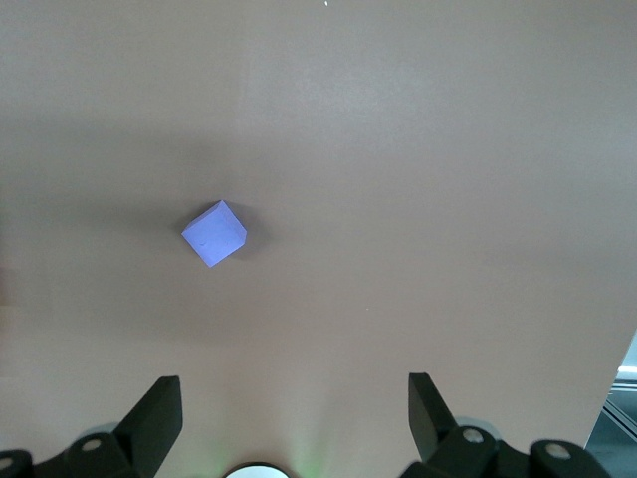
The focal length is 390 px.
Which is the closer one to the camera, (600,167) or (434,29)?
(434,29)

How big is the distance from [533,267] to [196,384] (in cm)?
60.9

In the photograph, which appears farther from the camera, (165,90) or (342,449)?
(342,449)

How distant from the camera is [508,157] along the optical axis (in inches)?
23.09

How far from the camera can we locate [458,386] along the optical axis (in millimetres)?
715

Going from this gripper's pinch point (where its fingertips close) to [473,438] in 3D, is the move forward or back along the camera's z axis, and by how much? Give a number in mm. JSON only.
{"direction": "back", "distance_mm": 62}

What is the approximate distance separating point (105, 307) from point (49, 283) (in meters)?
0.085

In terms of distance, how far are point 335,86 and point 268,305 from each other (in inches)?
13.65

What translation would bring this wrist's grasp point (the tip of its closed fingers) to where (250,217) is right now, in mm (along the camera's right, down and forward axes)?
(-94, -94, 410)

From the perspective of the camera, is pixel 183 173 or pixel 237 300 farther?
pixel 237 300

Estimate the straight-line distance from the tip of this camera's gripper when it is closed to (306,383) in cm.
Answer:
54.9

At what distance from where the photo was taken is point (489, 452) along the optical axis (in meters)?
0.097

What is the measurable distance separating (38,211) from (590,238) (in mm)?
862

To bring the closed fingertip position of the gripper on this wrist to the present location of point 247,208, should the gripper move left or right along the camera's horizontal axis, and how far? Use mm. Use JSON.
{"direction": "left", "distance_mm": 98}

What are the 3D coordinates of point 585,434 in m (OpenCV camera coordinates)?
(0.547, 0.401, 0.788)

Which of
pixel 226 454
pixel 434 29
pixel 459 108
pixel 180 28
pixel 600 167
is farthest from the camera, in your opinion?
pixel 226 454

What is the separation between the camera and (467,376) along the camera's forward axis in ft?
2.328

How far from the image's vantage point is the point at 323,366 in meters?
0.670

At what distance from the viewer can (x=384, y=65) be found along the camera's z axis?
0.527 m

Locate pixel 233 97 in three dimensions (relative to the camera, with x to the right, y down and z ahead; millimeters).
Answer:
(-119, -194, 520)

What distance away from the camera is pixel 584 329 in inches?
27.70

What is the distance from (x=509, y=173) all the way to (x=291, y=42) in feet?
1.239

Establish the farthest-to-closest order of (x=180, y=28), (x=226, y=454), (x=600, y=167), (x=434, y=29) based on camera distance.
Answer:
(x=226, y=454) > (x=600, y=167) > (x=434, y=29) > (x=180, y=28)

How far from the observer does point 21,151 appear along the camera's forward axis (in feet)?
1.678

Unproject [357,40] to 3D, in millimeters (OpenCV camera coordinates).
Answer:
(49, -269, 514)

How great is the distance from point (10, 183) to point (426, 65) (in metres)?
0.596

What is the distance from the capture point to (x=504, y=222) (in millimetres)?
620
